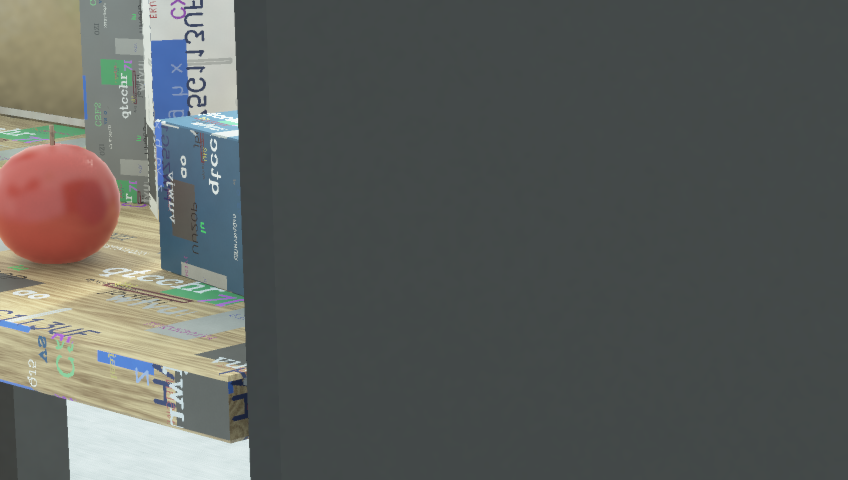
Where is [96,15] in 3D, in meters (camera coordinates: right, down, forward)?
(-0.184, -0.126, 1.647)

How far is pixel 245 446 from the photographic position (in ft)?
14.275

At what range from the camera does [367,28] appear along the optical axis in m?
1.225

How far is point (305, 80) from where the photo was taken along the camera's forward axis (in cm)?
120.5

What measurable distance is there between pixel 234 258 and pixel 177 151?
0.229 feet

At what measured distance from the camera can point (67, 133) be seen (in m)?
1.911

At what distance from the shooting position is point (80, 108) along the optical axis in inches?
75.38

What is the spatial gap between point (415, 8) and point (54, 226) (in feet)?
0.988

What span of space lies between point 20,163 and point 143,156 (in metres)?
0.181

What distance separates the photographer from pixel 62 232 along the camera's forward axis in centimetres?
146.8

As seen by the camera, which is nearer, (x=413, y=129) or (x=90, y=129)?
(x=413, y=129)

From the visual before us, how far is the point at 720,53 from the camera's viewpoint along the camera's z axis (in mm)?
1387

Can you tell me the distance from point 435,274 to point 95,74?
0.441 m

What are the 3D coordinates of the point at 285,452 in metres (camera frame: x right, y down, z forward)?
(-0.058, 0.089, 1.223)

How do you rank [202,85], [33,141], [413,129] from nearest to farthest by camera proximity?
[413,129]
[202,85]
[33,141]

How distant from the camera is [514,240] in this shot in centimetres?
130.4

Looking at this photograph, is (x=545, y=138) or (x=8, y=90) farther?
(x=8, y=90)

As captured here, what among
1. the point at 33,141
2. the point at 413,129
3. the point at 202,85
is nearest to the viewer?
the point at 413,129

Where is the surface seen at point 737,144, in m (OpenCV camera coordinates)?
(0.150, -0.046, 1.404)

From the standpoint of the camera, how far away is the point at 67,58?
1888 mm

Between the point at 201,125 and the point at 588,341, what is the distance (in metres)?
0.231

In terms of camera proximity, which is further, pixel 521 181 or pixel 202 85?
pixel 202 85
